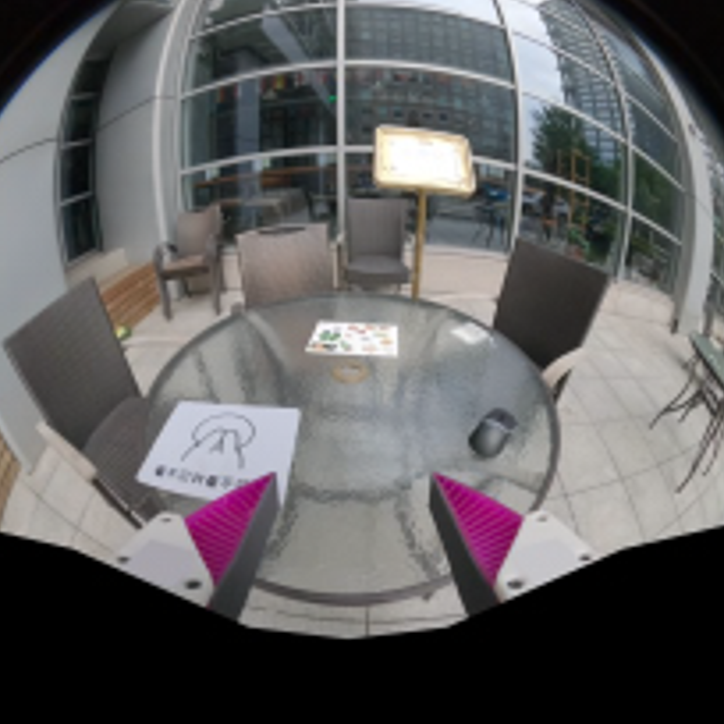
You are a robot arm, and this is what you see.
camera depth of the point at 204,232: 265 centimeters
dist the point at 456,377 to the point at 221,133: 397 centimeters
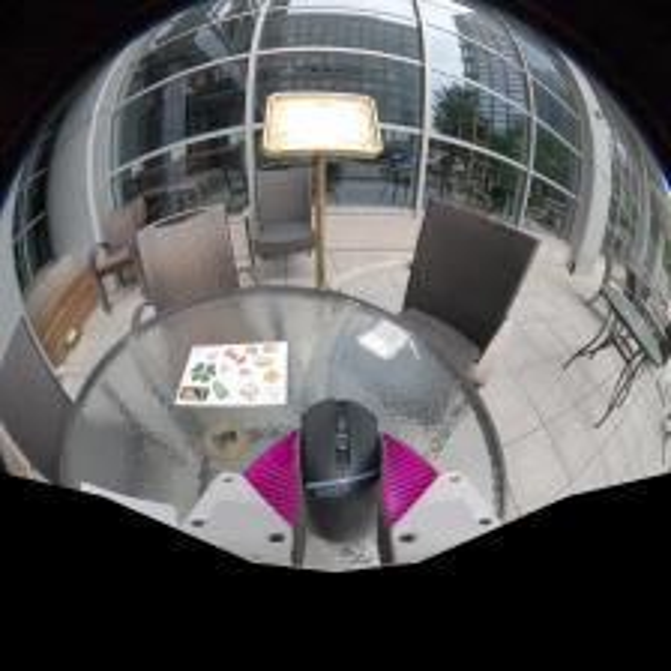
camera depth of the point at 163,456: 33 centimeters
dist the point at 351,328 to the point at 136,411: 50 centimeters
